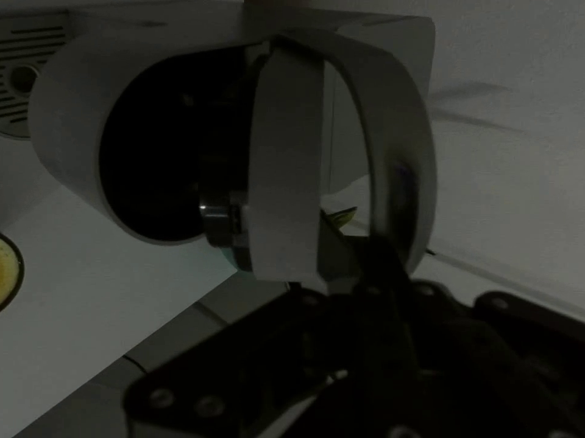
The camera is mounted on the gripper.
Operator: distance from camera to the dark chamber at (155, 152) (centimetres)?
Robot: About 23.3 cm.
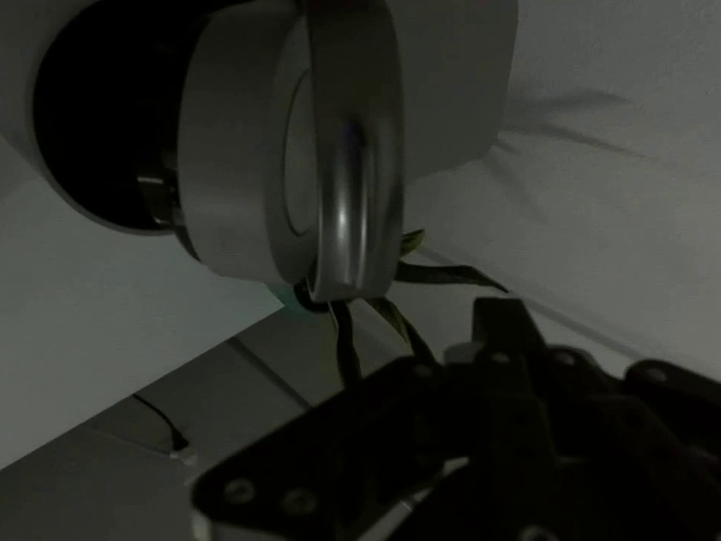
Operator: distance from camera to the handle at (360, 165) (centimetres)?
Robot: About 18.0 cm.
